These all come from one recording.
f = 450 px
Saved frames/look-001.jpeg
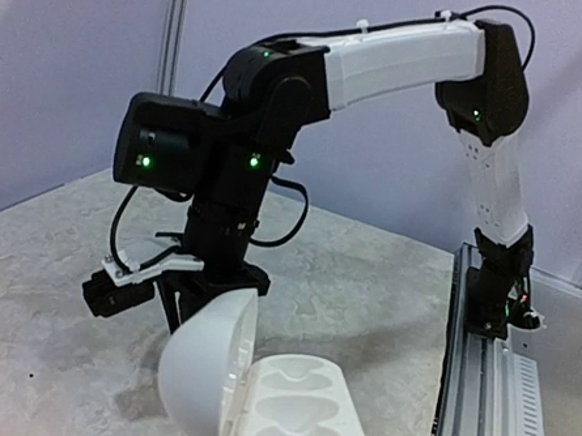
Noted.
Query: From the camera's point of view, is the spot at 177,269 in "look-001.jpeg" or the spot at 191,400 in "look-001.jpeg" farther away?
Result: Of the spot at 191,400 in "look-001.jpeg" and the spot at 177,269 in "look-001.jpeg", the one farther from the camera is the spot at 177,269 in "look-001.jpeg".
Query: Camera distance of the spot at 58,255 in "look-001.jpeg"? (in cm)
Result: The spot at 58,255 in "look-001.jpeg" is at a depth of 56.2cm.
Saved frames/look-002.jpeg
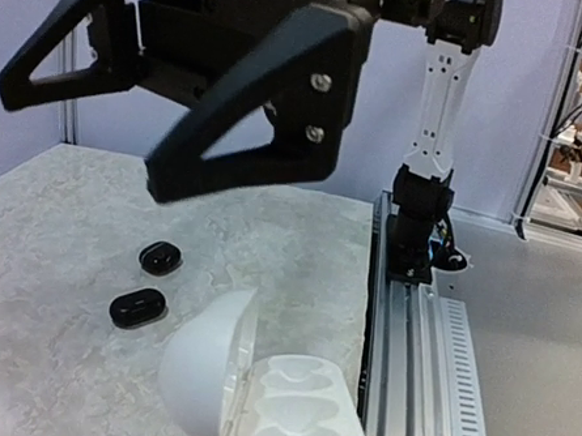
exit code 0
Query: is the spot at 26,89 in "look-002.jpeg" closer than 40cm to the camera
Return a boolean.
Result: True
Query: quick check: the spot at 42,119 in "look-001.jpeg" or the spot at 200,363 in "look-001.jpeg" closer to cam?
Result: Of the two, the spot at 42,119 in "look-001.jpeg" and the spot at 200,363 in "look-001.jpeg", the one nearest the camera is the spot at 200,363 in "look-001.jpeg".
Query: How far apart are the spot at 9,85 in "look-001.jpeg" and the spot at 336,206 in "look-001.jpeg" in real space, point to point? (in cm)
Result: Straight-line distance, the spot at 9,85 in "look-001.jpeg" to the spot at 336,206 in "look-001.jpeg": 67.8cm.
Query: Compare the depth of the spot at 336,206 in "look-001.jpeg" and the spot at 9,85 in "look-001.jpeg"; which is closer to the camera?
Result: Checking the spot at 336,206 in "look-001.jpeg" against the spot at 9,85 in "look-001.jpeg", the one with less depth is the spot at 9,85 in "look-001.jpeg".
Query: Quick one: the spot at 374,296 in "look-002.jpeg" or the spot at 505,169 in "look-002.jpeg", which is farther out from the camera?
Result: Comparing how far the spot at 505,169 in "look-002.jpeg" and the spot at 374,296 in "look-002.jpeg" are from the camera, the farther is the spot at 505,169 in "look-002.jpeg".
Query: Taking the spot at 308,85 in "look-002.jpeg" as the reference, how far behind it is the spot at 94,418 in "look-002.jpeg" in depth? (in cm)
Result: The depth of the spot at 94,418 in "look-002.jpeg" exceeds that of the spot at 308,85 in "look-002.jpeg" by 20.5cm.
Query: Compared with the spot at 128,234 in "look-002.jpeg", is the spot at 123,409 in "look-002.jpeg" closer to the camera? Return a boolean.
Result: True
